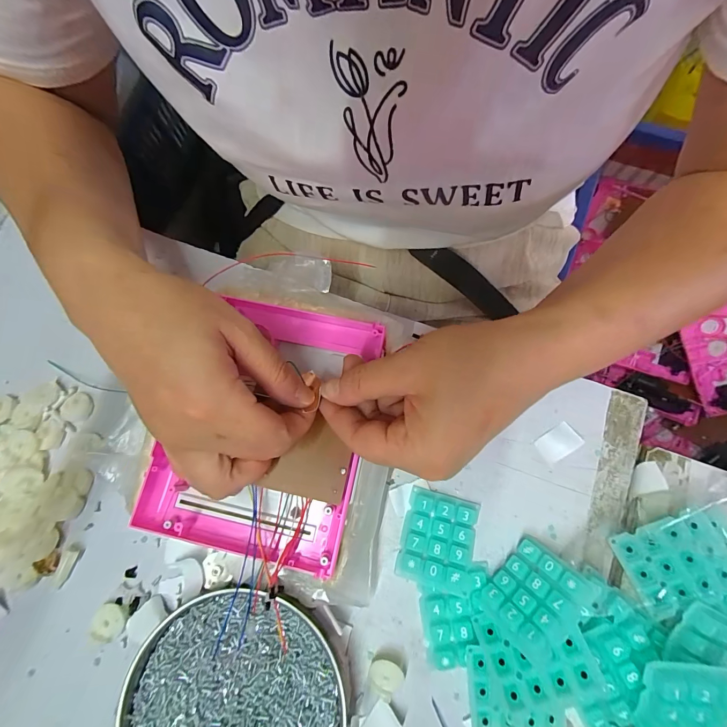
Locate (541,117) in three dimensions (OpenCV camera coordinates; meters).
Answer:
(0.083, -0.114, 0.169)

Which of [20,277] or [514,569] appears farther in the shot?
[20,277]

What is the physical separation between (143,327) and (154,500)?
133mm

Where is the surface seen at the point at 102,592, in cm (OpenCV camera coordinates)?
(-18.6, 16.3, 25.9)

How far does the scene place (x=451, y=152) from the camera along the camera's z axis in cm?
17.8

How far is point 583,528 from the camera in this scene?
0.843 feet

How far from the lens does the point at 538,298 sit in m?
0.379

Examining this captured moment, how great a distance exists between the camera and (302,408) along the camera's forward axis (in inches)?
8.29

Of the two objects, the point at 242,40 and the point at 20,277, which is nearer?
the point at 242,40

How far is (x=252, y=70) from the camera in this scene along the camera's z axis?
174mm

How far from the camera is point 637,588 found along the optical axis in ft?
0.750

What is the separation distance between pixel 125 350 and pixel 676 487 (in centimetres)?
35.0

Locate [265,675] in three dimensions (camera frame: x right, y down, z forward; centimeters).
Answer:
(-6.3, 20.0, 23.3)

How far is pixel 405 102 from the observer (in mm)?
160

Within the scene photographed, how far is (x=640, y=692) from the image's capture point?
203 millimetres

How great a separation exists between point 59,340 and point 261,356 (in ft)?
1.079

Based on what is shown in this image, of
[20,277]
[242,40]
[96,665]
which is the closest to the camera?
[242,40]

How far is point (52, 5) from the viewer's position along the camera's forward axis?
19.7 cm

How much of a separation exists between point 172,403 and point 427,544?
19.0 centimetres

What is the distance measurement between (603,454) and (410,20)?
0.938 ft

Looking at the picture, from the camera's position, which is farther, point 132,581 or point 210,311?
point 132,581

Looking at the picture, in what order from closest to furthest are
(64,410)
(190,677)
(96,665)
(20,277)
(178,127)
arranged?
(190,677) < (96,665) < (64,410) < (20,277) < (178,127)

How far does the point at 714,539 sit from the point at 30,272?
0.604m
